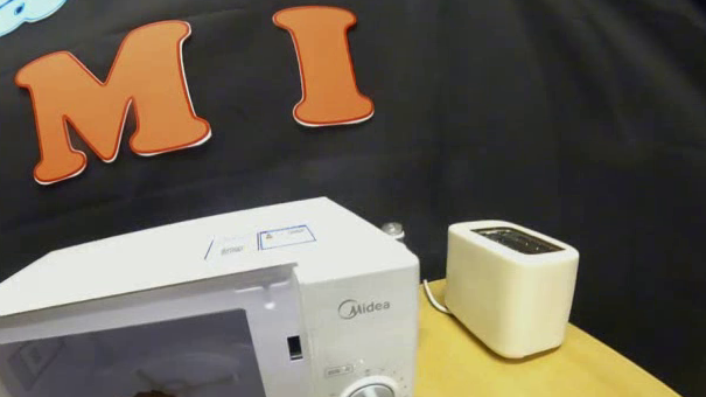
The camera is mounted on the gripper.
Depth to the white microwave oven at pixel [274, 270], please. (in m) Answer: I'd estimate 0.225 metres.
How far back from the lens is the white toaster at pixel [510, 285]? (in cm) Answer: Around 42.5 centimetres.
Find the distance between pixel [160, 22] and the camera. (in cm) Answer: 57.3 centimetres from the camera.
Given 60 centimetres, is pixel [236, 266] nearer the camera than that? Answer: yes
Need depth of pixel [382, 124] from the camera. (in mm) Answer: About 719 millimetres.
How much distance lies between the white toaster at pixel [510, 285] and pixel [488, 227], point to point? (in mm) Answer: Straight line: 157 millimetres.
